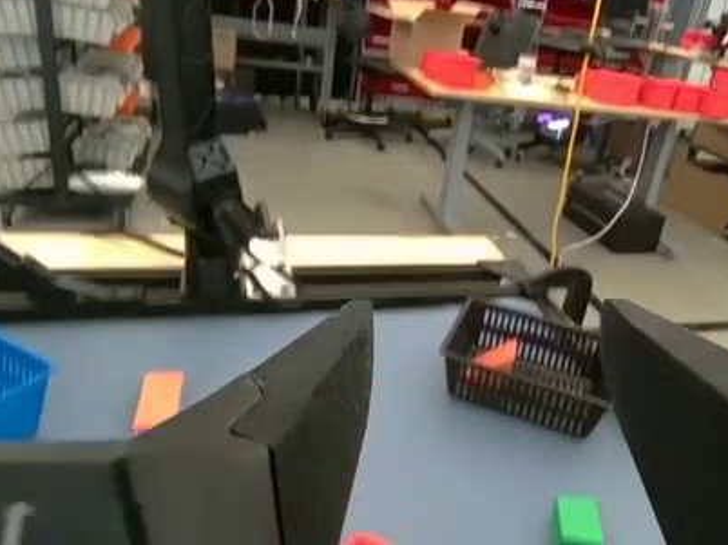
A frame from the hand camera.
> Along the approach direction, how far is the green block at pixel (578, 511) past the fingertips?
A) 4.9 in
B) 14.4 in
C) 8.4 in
C
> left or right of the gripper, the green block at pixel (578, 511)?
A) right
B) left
A
